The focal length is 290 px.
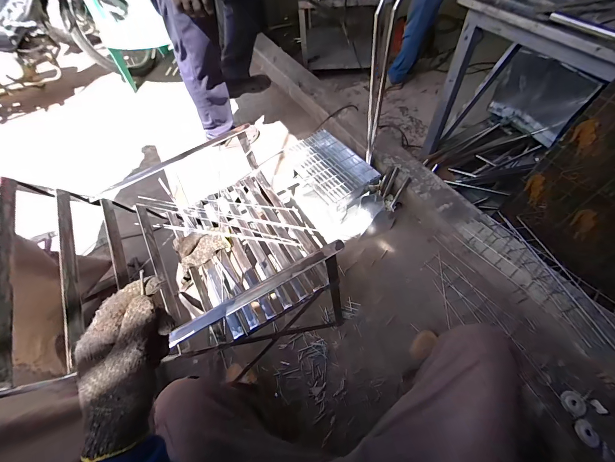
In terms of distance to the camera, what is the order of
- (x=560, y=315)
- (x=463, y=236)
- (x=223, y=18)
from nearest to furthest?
(x=560, y=315)
(x=463, y=236)
(x=223, y=18)

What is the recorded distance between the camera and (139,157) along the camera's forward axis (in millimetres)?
1629

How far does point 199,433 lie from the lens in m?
0.44

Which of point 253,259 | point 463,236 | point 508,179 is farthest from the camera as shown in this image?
point 508,179

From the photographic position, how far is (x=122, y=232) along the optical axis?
115.9 cm

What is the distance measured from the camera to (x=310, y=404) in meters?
0.88

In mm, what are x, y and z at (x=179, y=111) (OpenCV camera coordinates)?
(-829, -776, 1888)

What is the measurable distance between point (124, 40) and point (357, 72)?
1.68 m

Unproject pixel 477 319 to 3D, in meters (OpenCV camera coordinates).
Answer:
(0.570, 0.295, 0.977)

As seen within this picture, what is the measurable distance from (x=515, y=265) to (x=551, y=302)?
14.1 cm

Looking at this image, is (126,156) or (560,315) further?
(126,156)

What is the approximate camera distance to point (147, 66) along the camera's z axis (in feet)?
7.19

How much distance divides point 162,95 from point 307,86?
1050 millimetres

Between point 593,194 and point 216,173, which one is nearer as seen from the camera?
point 593,194

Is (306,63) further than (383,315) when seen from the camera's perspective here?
Yes

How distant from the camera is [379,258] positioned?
114.3 centimetres

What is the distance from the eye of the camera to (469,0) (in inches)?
39.61

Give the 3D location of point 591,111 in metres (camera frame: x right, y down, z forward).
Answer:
(0.812, -0.342, 0.833)

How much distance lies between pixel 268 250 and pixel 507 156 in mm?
1560

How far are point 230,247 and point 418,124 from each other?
1.81m

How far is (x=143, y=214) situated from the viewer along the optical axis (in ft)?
2.40

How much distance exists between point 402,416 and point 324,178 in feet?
3.02

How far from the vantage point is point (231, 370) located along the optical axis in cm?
89.9
